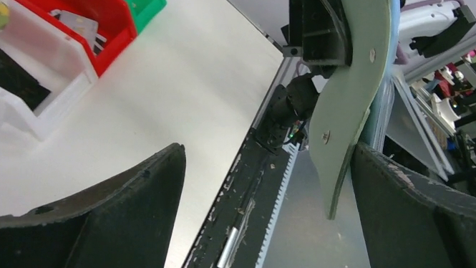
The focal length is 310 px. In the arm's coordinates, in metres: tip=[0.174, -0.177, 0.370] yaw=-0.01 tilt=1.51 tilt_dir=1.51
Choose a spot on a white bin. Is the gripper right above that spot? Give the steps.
White bin: at (41, 47)
Spot straight below the gripper: (96, 254)
Offset right in the picture: about -0.151 m
Offset up in the picture: about 0.245 m
Picture right, in the arm's axes = (cos(yaw), sin(yaw)) = (cos(-0.01), sin(-0.01)) = (1.000, -0.010)
Picture up, in the arm's axes = (-sin(yaw), cos(yaw)) = (0.010, 1.000)
Move = offset right * picture right + offset up * picture up = -0.151 * (1.000, -0.010) + 0.245 * (0.010, 1.000) = (-0.149, 0.247) m
New position = tip + move = (0.174, -0.177) + (-0.149, 0.247) = (0.025, 0.070) m
Distance to move = sqrt((-0.149)^2 + 0.247^2) = 0.288 m
Lined up (within 0.02 m)? 0.288 >= 0.02, so no
